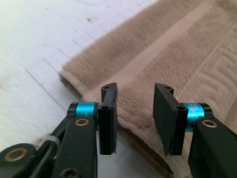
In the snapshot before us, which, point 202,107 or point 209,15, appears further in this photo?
point 209,15

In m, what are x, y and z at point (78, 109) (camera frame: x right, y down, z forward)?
(-0.021, 0.010, 0.082)

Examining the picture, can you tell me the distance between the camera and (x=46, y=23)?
0.626 ft

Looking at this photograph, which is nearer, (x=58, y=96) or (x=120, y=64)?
(x=58, y=96)

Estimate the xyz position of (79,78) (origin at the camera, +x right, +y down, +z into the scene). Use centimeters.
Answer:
(-3.5, -1.0, 14.6)

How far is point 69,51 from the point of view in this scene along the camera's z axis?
17.2 centimetres

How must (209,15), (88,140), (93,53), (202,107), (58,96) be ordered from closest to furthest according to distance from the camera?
(88,140)
(202,107)
(58,96)
(93,53)
(209,15)

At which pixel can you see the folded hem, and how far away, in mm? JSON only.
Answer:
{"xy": [135, 111], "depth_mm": 133}

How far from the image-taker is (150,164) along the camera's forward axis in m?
0.097

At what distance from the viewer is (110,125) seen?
0.075 m

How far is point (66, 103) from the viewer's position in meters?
0.139

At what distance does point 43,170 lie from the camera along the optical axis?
5.6 cm

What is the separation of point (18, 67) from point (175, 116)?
149mm

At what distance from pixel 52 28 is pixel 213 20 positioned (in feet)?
0.712

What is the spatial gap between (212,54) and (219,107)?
7.3 centimetres

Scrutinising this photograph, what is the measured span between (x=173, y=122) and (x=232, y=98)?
4.78 inches

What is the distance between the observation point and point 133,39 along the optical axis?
18.9 cm

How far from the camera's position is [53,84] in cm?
14.8
